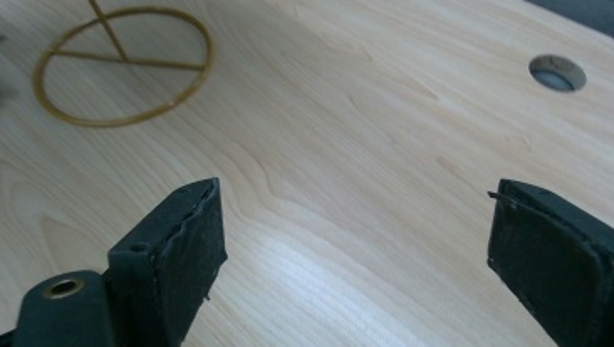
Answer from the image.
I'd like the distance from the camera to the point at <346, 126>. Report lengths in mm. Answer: 296
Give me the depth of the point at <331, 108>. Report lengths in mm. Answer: 307
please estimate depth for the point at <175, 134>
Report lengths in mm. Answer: 300
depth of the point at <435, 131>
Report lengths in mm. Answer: 289
